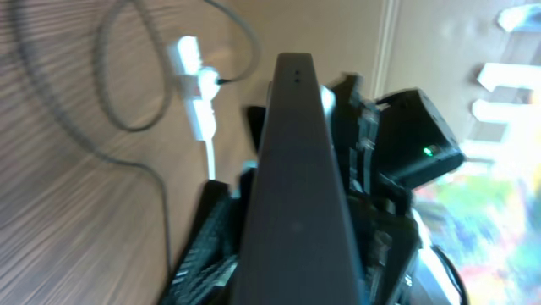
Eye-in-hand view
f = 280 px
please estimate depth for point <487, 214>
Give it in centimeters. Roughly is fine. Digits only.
106
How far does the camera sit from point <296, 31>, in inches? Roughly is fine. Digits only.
30
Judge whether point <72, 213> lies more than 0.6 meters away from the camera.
no
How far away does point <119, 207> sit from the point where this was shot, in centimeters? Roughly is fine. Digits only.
36
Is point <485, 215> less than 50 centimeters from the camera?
no
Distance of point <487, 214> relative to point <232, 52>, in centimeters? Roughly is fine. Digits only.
112
